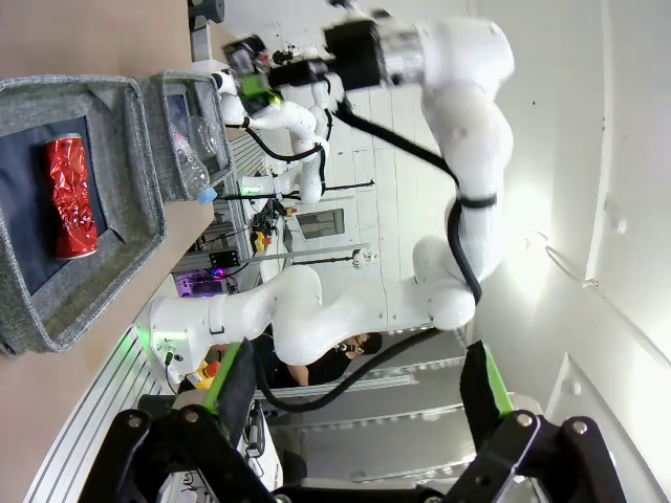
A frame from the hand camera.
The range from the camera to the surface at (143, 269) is 54.6 centimetres.
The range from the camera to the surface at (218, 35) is 161.9 centimetres.
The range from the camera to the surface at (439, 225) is 370.4 centimetres.
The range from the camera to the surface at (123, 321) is 46.8 centimetres.
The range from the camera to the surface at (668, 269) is 132.5 centimetres.
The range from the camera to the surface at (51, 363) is 30.6 centimetres.
